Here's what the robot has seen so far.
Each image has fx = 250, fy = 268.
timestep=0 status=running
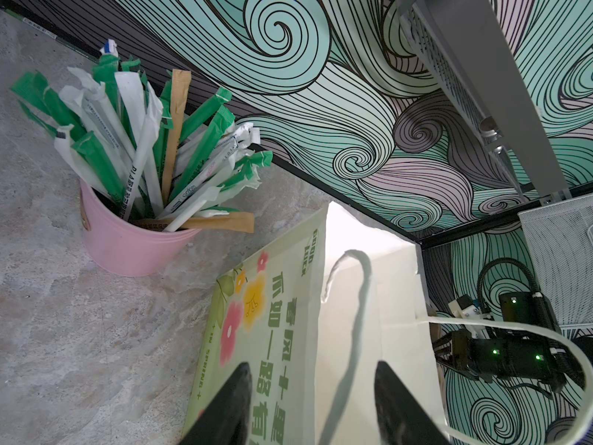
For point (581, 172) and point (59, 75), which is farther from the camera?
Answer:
point (581, 172)
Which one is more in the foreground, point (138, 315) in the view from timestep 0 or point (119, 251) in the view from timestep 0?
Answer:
point (119, 251) in the view from timestep 0
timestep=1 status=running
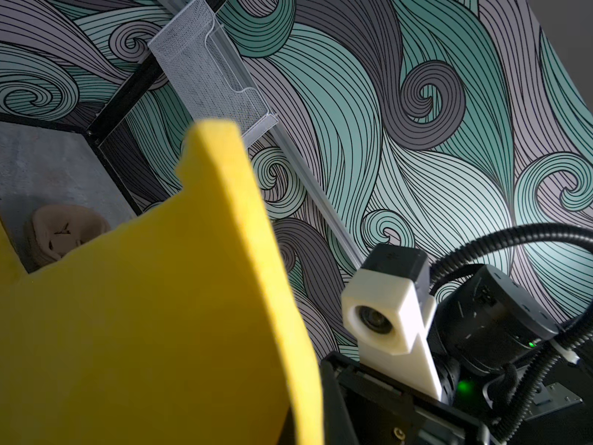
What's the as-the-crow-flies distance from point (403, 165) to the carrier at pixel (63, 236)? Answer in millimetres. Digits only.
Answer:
667
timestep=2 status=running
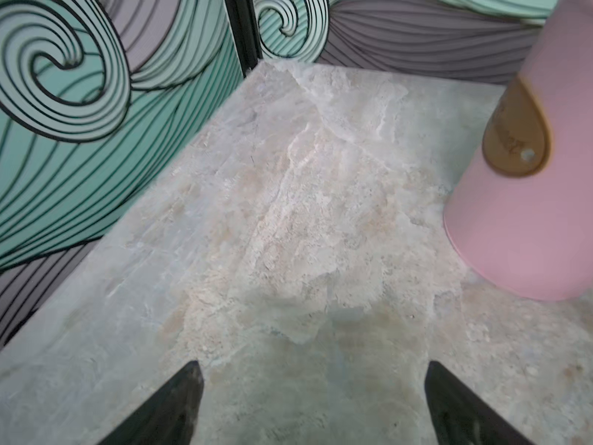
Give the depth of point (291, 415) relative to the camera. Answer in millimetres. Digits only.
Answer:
138
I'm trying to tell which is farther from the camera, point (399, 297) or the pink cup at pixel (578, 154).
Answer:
point (399, 297)
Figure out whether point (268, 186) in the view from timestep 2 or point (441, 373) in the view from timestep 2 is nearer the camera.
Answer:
point (441, 373) in the view from timestep 2
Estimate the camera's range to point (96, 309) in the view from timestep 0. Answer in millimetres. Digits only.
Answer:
297
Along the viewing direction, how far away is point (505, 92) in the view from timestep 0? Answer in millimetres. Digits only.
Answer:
253
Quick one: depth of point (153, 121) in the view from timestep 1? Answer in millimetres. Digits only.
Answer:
691
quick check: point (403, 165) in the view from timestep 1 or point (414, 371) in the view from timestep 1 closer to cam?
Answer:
point (414, 371) in the view from timestep 1
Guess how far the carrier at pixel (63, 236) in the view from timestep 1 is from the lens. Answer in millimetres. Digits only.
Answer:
466
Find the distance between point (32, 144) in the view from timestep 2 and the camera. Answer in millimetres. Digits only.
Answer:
214
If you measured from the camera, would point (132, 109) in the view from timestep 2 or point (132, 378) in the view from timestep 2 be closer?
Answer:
point (132, 378) in the view from timestep 2
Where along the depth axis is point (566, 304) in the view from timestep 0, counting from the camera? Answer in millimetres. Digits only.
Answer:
510
